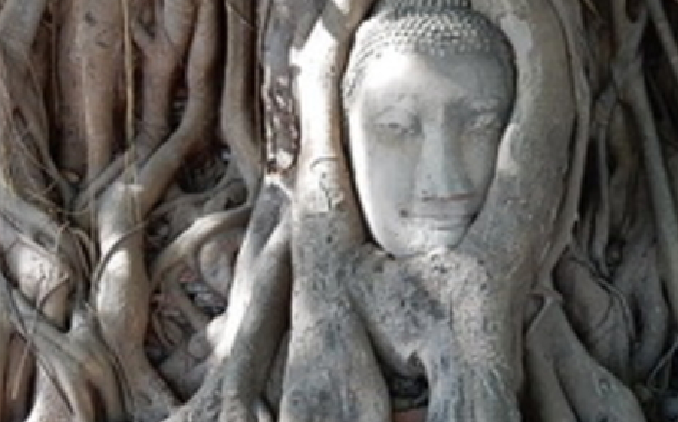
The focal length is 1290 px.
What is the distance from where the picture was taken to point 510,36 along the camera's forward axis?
400 cm

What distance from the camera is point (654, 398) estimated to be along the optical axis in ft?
13.8

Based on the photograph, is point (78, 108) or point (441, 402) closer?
point (441, 402)

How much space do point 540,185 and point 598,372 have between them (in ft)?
2.05

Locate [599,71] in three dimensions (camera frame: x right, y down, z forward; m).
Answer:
(0.89, -0.48, 4.35)

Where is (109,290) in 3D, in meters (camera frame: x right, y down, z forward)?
(-0.79, 0.27, 4.47)

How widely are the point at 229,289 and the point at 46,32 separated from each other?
1.17 m

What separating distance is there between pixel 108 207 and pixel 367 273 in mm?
1064

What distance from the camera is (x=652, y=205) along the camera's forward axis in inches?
171

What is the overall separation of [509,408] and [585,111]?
0.98 m

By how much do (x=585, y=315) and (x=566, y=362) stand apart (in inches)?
8.7

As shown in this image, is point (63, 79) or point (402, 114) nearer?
point (402, 114)

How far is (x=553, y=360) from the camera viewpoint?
4088 millimetres

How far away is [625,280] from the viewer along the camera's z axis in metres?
4.33

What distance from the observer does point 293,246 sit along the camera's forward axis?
13.6 feet

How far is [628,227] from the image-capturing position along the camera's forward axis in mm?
4410

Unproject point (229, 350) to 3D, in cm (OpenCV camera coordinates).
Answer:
(-37, 47, 433)

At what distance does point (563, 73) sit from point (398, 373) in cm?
108

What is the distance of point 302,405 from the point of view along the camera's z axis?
3.96 m

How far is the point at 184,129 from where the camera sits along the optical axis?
15.3ft

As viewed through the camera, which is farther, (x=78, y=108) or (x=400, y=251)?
(x=78, y=108)
